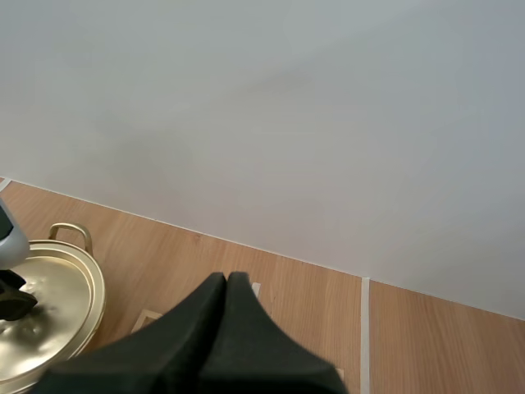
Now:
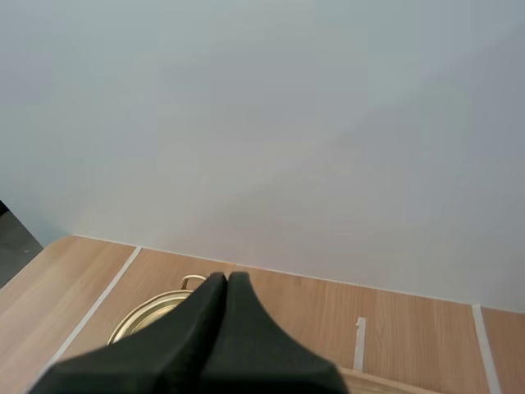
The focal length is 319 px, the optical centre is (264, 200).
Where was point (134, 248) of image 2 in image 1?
[1, 180]
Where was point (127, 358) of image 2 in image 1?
on the gripper
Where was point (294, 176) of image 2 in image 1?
[198, 121]
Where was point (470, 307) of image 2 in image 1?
[360, 279]
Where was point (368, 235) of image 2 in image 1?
[275, 199]
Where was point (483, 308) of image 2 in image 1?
[371, 281]
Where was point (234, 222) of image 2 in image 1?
[127, 165]
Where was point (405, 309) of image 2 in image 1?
[301, 277]
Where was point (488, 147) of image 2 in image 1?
[407, 124]
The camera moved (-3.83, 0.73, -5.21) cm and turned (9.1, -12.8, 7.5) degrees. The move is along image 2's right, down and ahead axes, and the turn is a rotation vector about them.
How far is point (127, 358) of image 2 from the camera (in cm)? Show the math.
In image 1: it moves with the camera, so can't triangulate
Estimated depth: about 5.4 cm
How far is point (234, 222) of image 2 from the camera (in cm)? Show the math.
In image 1: (127, 165)
Lens distortion: small
Without the rotation = (127, 165) rotated by (-9.1, 12.8, -7.5) degrees = (205, 229)
Parallax in x = 205 - 234 = -29 px
Pixels from centre = 205 - 264 = -59 px
Depth = (focal length * move right - pixels from centre * move ahead) / parallax = (319 * (-3.83) - (-59) * (-5.21)) / (-29) = (-1221.77 - 307.39) / (-29) = -1529.16 / (-29) = 52.7 cm
